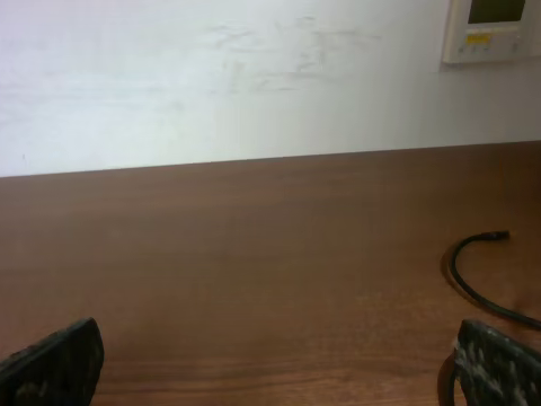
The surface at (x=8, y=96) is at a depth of 22.1 inches.
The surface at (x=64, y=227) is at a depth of 18.7 inches.
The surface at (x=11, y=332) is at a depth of 12.9 inches.
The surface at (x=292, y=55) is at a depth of 21.8 inches.
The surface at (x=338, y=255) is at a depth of 15.5 inches.
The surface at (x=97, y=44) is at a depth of 21.0 inches.
